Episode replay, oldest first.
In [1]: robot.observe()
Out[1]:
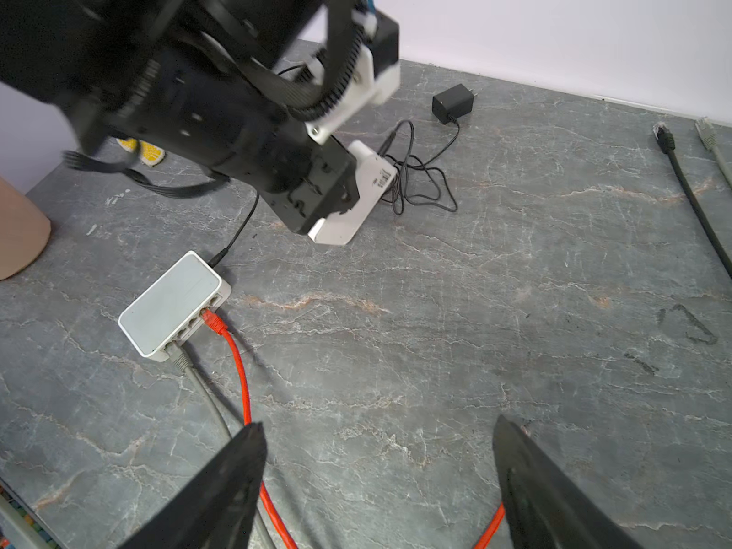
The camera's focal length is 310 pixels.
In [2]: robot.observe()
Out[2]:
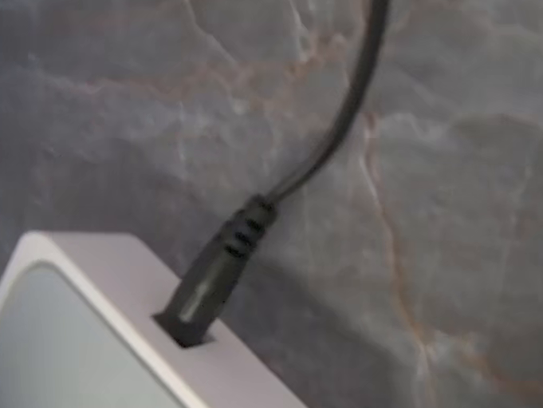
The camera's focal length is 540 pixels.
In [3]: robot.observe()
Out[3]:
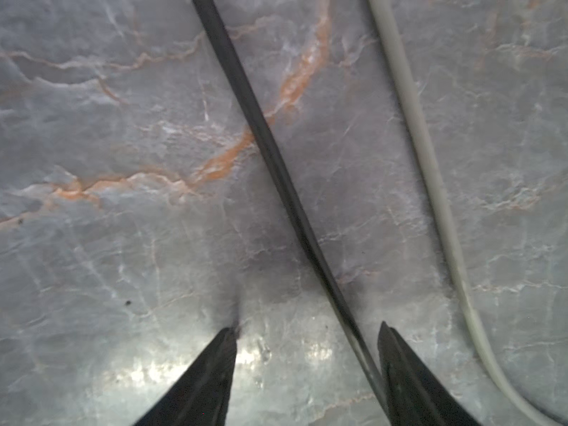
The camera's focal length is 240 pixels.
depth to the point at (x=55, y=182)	9.0 centimeters
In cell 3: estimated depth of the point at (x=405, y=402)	6.0 centimeters
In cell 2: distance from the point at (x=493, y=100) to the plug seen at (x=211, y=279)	5.4 centimeters
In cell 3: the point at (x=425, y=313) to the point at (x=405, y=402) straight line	5.8 centimeters
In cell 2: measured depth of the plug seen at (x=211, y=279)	9.6 centimeters
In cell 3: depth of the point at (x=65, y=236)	9.4 centimeters
